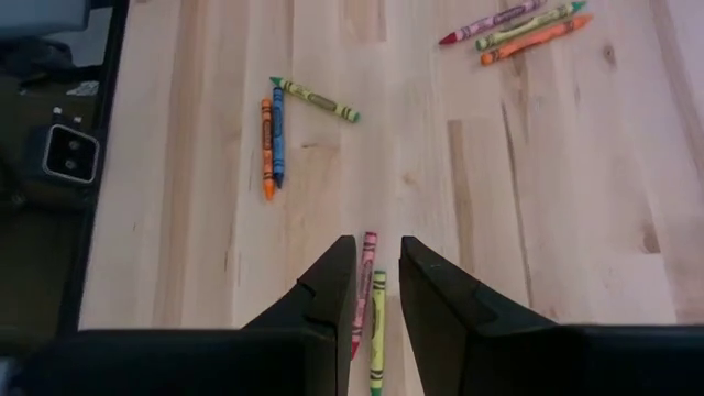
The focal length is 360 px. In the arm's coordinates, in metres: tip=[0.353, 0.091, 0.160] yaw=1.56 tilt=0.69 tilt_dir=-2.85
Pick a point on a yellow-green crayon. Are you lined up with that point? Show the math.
Yellow-green crayon: at (378, 319)
Where the gripper would land if lowered straight down: (417, 284)
Offset right in the image ≈ -0.028 m
Offset up in the image ≈ -0.024 m
Image right, in the arm's axes = (cos(yaw), sin(yaw)) = (cos(1.56), sin(1.56)) = (0.011, 1.000)
Image up, in the arm's axes = (-sin(yaw), cos(yaw)) = (-1.000, 0.011)
Move = offset right * image right + offset up * image up = -0.028 * (0.011, 1.000) + (-0.024) * (-1.000, 0.011) = (0.024, -0.028) m
New position = tip + move = (0.353, 0.091) + (0.024, -0.028) = (0.377, 0.063) m
Distance to move = sqrt(0.024^2 + (-0.028)^2) = 0.037 m
Lined up (within 0.02 m)? 0.037 >= 0.02, so no
